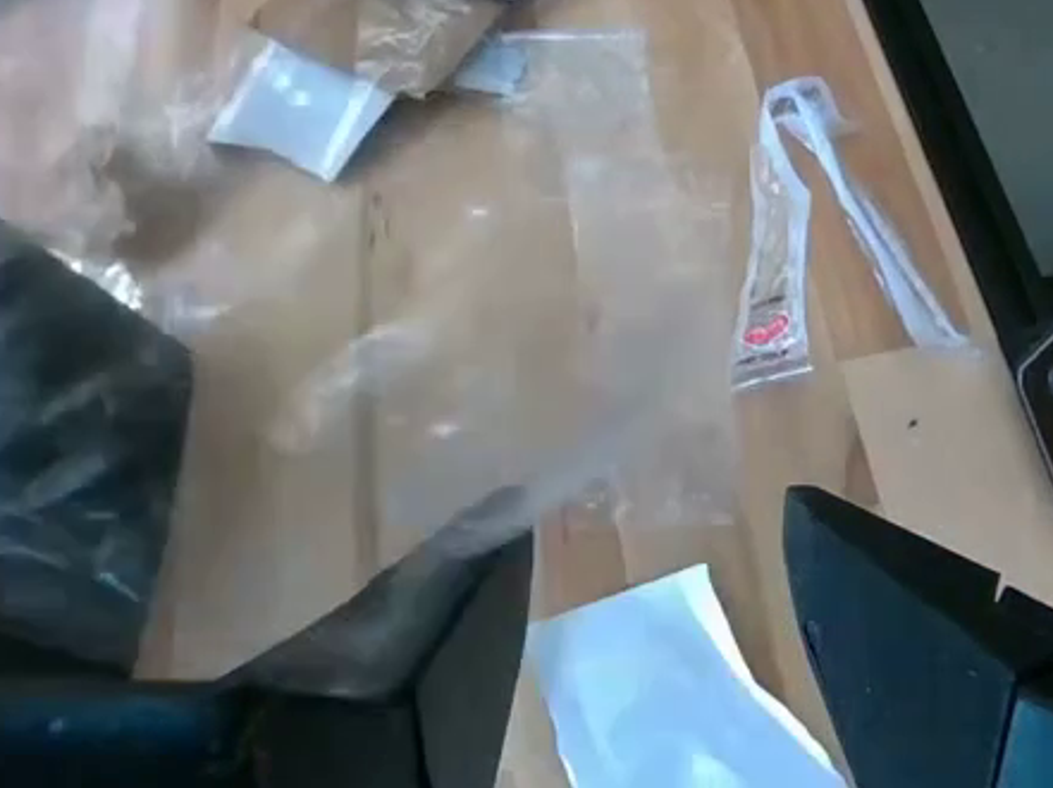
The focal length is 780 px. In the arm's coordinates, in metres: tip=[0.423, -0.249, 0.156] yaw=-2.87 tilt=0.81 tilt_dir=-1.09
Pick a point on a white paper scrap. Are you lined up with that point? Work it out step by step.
White paper scrap: at (662, 693)
Spot straight below the gripper: (724, 647)
Error right in the picture ≈ -0.020 m
Error up in the picture ≈ -0.013 m
Picture right, in the arm's axes = (cos(yaw), sin(yaw)) = (cos(-2.87), sin(-2.87)) = (-0.963, -0.268)
Picture up, in the arm's axes = (-sin(yaw), cos(yaw)) = (0.268, -0.963)
Move = error right · picture right + error up · picture up = -0.020 · (-0.963, -0.268) + (-0.013) · (0.268, -0.963) = (0.016, 0.018) m
New position = tip + move = (0.423, -0.249) + (0.016, 0.018) = (0.439, -0.231) m
Distance to move = √(0.016² + 0.018²) = 0.024 m
Lined up (within 0.02 m)? 0.024 ≥ 0.02, so no
